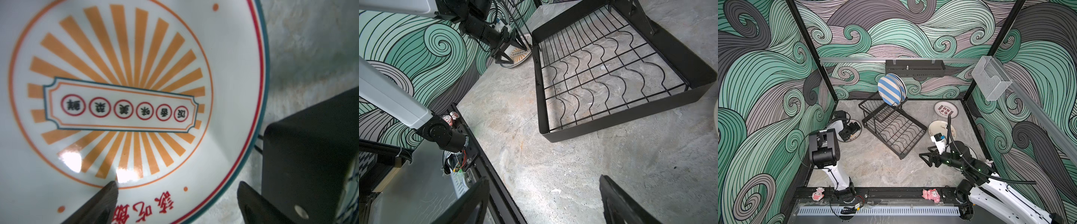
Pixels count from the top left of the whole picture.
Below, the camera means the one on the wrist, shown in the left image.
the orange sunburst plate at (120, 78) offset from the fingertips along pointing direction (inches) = 1.1
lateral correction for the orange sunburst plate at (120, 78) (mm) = left 39
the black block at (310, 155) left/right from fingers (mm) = right 94
